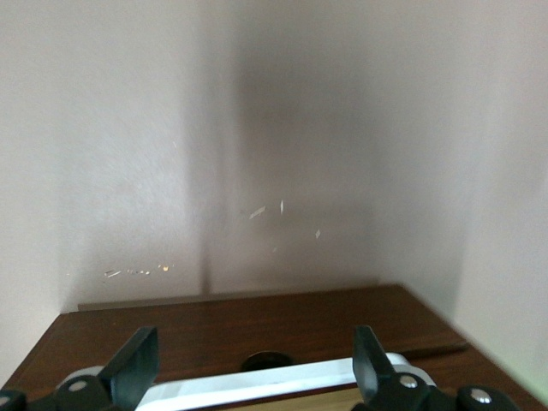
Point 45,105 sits 10.1 inches from the camera.
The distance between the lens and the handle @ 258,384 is 7.1 inches.
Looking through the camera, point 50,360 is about 9.1 inches away.
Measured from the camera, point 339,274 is 13.7 inches away.
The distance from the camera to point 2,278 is 11.1 inches.
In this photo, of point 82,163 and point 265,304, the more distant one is point 265,304.
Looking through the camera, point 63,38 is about 9.8 inches away.
